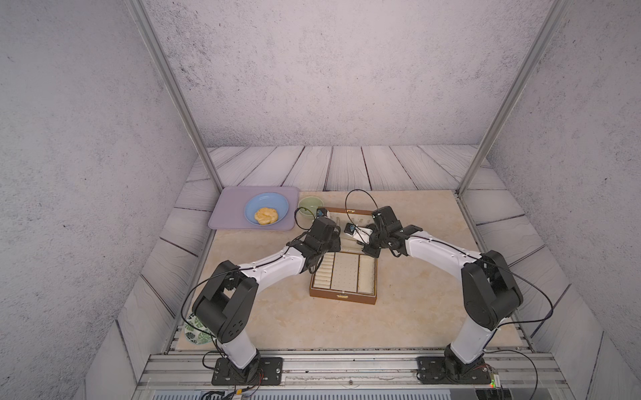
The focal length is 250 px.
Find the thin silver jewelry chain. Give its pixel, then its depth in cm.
(277, 296), 90.3 cm
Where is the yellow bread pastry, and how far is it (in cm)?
(265, 215), 109.6 cm
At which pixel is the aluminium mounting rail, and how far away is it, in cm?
(383, 370), 75.8 cm
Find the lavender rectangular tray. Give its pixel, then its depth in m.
(234, 199), 1.208 m
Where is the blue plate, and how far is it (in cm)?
(264, 199), 119.0 cm
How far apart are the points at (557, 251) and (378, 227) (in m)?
0.537
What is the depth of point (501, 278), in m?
0.492
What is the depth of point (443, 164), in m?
1.153
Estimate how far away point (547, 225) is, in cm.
78.6
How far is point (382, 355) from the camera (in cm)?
77.4
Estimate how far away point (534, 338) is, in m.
0.838
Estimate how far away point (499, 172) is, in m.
0.999
